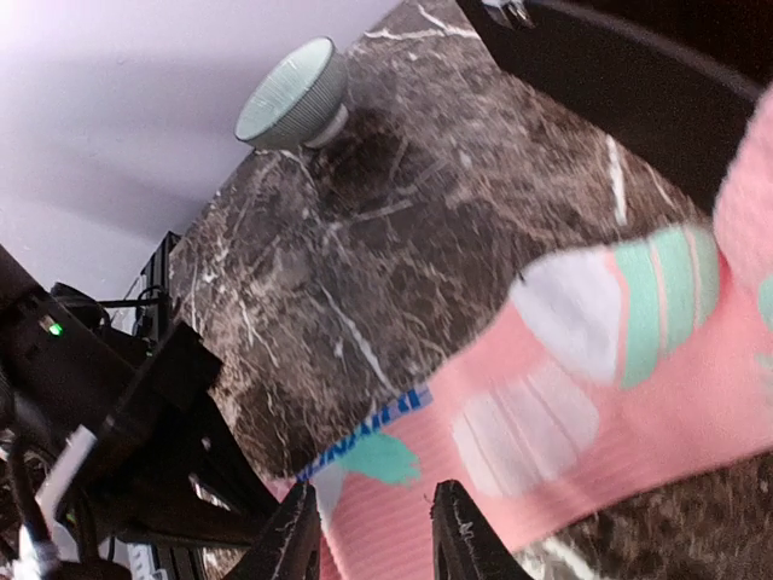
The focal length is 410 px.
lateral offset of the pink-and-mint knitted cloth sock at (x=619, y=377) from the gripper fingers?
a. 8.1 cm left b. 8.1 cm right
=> b
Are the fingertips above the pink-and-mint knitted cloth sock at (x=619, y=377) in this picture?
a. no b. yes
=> a
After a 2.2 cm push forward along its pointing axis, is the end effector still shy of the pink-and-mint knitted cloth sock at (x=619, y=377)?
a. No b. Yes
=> b
